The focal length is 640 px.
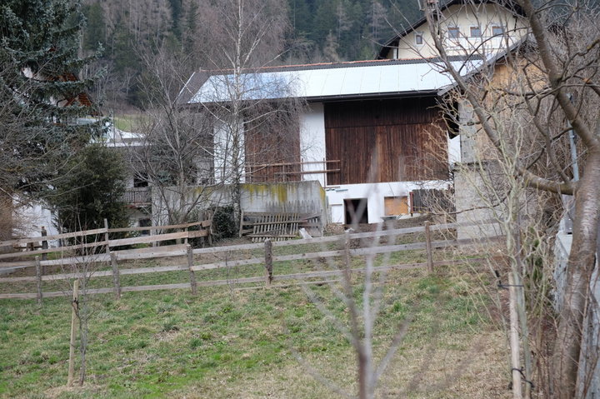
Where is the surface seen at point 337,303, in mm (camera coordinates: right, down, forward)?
(687, 1888, 11547)

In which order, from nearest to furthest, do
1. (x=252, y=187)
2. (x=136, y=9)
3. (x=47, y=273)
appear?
1. (x=47, y=273)
2. (x=252, y=187)
3. (x=136, y=9)

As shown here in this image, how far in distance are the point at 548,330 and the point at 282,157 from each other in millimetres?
20666

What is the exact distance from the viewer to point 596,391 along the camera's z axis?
16.3ft

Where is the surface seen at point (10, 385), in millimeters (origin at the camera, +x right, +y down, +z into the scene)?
(-3985, 2557, 8766)

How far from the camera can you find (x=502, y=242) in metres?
6.77

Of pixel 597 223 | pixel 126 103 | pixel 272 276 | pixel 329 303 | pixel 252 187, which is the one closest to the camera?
pixel 597 223

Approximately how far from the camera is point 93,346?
10484 mm

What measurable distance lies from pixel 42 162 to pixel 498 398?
50.5 ft

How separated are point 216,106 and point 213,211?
4.14 metres

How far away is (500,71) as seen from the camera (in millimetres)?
15562

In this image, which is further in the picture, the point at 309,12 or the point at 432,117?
the point at 309,12

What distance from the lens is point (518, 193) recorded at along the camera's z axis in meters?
4.82

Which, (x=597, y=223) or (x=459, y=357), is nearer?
(x=597, y=223)

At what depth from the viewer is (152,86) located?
22406 mm

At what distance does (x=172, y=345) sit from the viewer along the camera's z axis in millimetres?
10172

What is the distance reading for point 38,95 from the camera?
870 inches

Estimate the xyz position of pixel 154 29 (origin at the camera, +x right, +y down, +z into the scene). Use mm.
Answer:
(-14388, -16820, 63031)

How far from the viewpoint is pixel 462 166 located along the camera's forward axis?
18.4 feet

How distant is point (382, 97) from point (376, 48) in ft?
85.2

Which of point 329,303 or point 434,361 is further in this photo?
point 329,303

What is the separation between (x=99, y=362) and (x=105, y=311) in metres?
3.63

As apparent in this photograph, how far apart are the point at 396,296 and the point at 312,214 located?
1330cm
